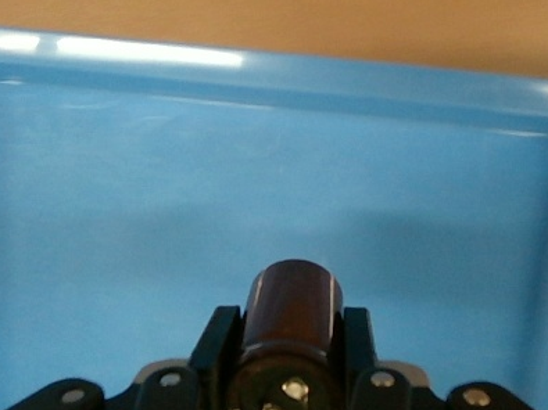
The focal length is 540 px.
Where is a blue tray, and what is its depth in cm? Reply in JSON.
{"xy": [154, 233], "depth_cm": 25.3}
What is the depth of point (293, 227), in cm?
25.1
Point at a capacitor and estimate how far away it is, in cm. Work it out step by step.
Pixel: (286, 351)
Opposite edges: (241, 342), (346, 369)
Apparent size = √((346 - 241)² + (369 - 342)²) = 108 px
Real size ≈ 2.6 cm
Depth = focal length × real size / apparent size = 540 × 2.6 / 108 = 13.0 cm
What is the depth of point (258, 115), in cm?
24.2
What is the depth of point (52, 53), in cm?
20.7
